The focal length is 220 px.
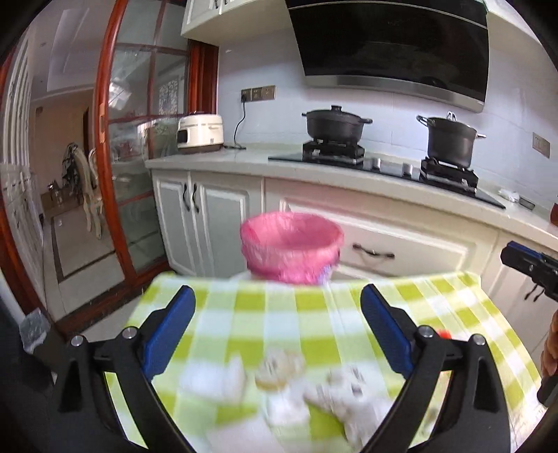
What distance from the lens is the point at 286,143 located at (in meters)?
1.190

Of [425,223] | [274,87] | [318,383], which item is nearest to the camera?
[318,383]

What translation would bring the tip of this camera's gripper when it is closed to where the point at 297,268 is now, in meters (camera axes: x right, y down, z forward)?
(0.038, 0.042, 0.289)

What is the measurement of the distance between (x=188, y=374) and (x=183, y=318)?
223 mm

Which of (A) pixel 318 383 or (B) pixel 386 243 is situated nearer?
(A) pixel 318 383

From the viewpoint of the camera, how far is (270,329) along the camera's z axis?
0.324 metres

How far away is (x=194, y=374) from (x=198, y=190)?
751 millimetres

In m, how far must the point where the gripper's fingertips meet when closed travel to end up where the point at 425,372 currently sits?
0.098

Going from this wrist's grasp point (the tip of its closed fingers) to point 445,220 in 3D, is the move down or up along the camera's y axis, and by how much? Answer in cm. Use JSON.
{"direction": "up", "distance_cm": 5.9}

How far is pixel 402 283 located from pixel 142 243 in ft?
4.778

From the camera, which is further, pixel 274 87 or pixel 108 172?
pixel 274 87

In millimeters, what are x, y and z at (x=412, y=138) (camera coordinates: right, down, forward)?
(657, -444, 836)

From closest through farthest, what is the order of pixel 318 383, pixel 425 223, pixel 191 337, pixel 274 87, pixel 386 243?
pixel 318 383, pixel 191 337, pixel 425 223, pixel 386 243, pixel 274 87

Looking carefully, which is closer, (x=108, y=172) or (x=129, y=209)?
(x=108, y=172)

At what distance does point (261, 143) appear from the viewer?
1.264m

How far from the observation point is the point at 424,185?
454mm

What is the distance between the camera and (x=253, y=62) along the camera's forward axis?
106.6 cm

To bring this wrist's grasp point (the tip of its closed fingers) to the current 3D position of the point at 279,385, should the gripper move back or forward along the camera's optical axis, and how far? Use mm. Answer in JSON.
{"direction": "forward", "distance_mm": 78}

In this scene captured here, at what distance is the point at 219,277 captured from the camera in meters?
1.010

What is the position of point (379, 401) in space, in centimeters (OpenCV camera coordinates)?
(10.8, 18.3, 15.4)

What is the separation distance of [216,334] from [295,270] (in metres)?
0.197

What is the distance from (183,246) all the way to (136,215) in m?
0.445

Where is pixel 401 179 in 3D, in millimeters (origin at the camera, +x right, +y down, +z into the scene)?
(323, -130, 485)

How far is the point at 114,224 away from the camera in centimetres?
97.7

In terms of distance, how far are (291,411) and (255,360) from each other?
0.364 ft

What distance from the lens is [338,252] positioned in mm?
470

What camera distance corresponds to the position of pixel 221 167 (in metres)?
0.711
